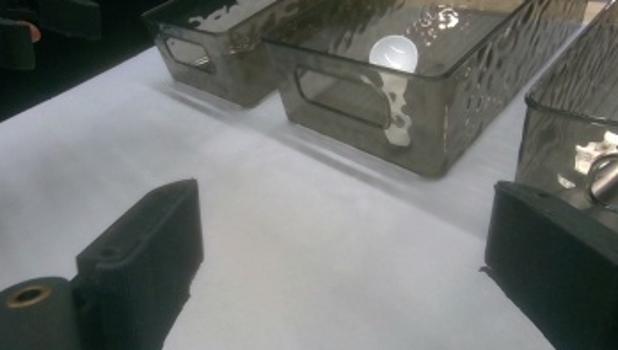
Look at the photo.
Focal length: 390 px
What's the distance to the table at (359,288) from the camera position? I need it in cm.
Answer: 20.9 centimetres.
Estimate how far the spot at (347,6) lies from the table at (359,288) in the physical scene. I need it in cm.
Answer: 25.3 centimetres.
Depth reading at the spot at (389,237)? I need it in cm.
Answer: 22.9 centimetres.
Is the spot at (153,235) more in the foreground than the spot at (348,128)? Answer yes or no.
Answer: Yes.
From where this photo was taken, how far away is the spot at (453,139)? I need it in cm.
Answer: 24.1 centimetres.
